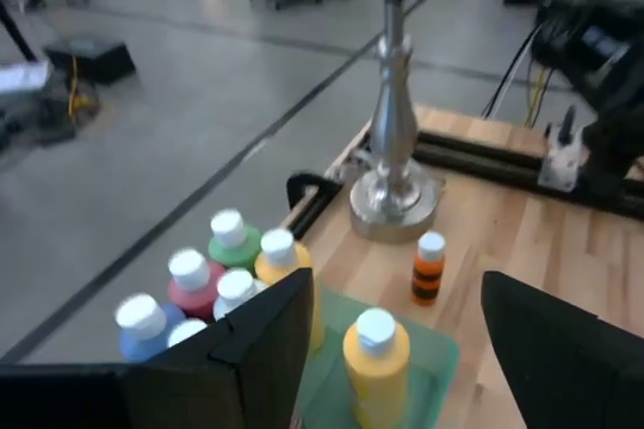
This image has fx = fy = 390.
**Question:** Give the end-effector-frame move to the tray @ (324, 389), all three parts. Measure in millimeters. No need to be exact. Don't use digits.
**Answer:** Left: fifty millimetres, then down: two hundred forty-three millimetres, then forward: two hundred thirteen millimetres.

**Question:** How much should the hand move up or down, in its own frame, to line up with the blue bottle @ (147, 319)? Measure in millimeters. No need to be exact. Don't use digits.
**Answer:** Down: one hundred seven millimetres.

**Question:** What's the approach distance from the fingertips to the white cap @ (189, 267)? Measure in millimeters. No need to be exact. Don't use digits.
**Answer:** One hundred seventy-six millimetres.

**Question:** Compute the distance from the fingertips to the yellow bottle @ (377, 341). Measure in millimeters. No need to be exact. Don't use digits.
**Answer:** One hundred sixty-one millimetres.

